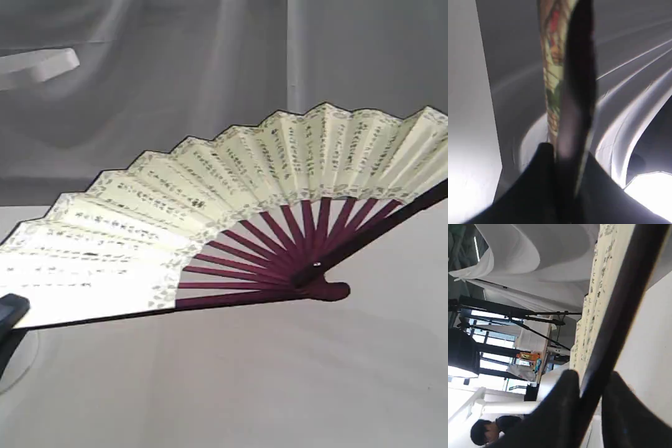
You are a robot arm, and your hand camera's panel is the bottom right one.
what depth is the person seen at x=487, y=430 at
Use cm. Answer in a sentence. Measured from the camera, the person seen at x=487, y=430 is 253.1 cm away.
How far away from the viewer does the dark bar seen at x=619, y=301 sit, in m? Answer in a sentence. From the viewpoint of this photo, the dark bar seen at x=619, y=301 is 0.088 m away.
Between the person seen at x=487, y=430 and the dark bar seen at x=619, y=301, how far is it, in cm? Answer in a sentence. Going straight from the dark bar seen at x=619, y=301 to the person seen at x=487, y=430 covers 263.6 cm.
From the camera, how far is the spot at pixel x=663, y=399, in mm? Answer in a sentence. Seen from the camera, the spot at pixel x=663, y=399 lies at a depth of 501 mm.
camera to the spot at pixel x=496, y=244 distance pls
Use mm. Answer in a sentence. The spot at pixel x=496, y=244 appears at a camera distance of 2065 mm.
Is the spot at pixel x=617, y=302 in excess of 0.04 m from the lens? Yes
